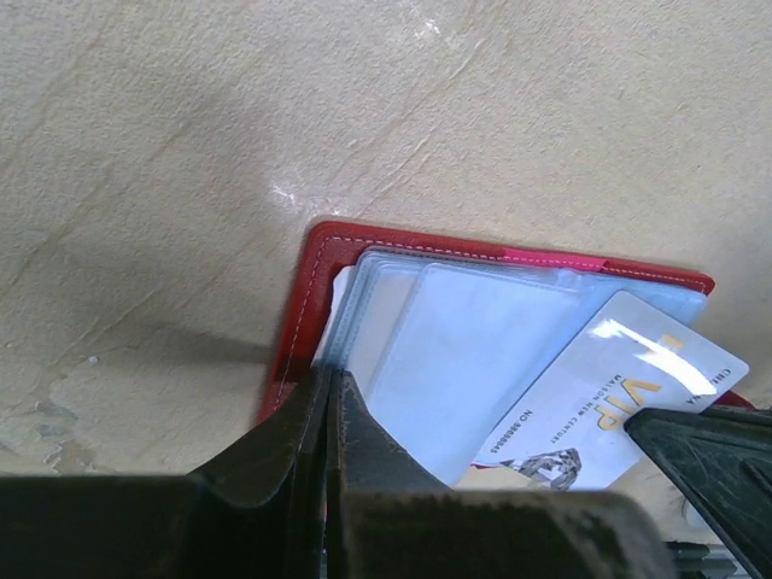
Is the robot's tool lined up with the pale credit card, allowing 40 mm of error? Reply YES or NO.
NO
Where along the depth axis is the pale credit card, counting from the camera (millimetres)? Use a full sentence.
The range from the camera to the pale credit card is 181 mm.
